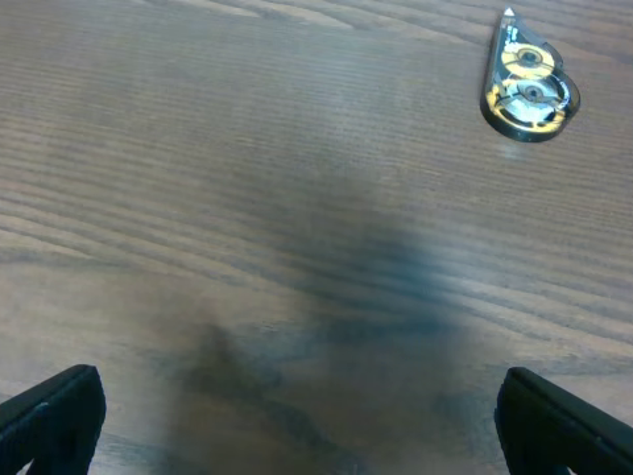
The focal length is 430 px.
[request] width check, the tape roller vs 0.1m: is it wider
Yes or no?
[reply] No
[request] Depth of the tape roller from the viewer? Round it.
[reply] 0.22m
